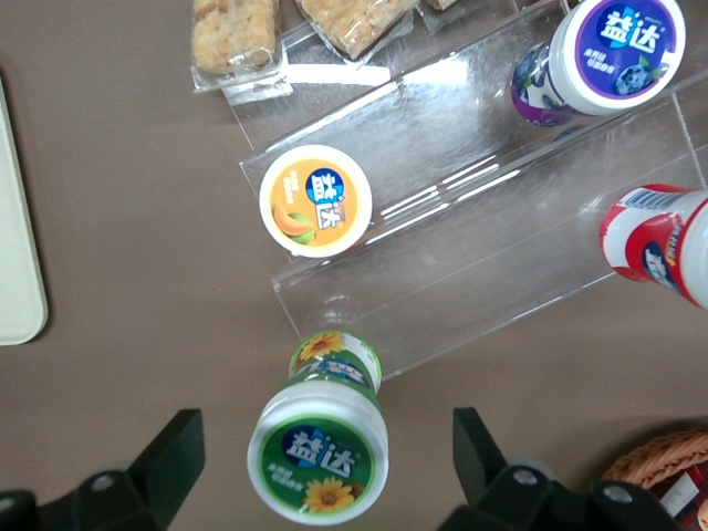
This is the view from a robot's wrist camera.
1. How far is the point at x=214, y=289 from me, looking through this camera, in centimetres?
39.1
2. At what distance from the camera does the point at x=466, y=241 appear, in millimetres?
230
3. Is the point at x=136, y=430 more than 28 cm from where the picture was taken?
yes
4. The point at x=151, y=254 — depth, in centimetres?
38.7
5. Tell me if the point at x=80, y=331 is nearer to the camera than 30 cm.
no
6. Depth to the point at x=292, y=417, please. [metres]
0.162
